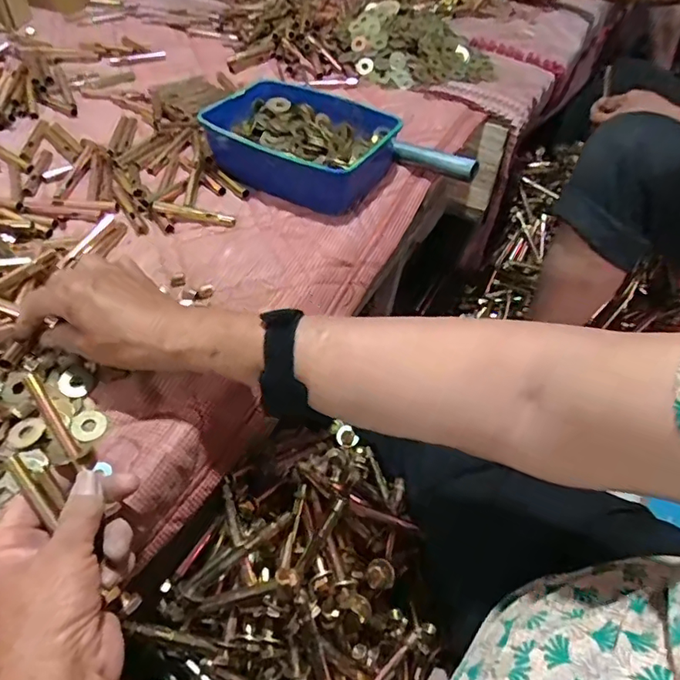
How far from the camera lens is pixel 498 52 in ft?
3.07

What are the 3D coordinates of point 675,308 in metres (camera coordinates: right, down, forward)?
(0.644, -0.060, 0.992)

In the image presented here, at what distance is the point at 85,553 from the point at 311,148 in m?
0.49

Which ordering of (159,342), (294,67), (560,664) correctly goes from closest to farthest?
(560,664) → (159,342) → (294,67)

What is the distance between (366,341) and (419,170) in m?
0.35

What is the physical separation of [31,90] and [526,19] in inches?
37.61

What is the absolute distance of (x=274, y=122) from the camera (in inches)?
25.00

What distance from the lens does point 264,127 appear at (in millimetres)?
626

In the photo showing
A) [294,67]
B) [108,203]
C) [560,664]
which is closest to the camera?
[560,664]

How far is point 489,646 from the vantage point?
0.35 metres

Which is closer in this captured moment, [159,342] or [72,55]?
[159,342]

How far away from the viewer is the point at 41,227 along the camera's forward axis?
1.741 ft

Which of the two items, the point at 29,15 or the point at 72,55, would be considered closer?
the point at 72,55

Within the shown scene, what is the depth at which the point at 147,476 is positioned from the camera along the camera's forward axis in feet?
1.22

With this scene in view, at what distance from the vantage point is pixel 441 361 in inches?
13.08

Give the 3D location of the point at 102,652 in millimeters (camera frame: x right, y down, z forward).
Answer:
(-124, 163, 269)

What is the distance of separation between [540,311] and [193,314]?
2.195 ft

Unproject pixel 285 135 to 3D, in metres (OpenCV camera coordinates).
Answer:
(-0.065, -0.244, 0.618)

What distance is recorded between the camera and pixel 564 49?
3.489 ft

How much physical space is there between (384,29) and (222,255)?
53.2cm

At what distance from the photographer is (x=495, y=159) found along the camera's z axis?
2.685 ft

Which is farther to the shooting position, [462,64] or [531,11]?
[531,11]

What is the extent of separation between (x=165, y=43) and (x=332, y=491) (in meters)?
0.79
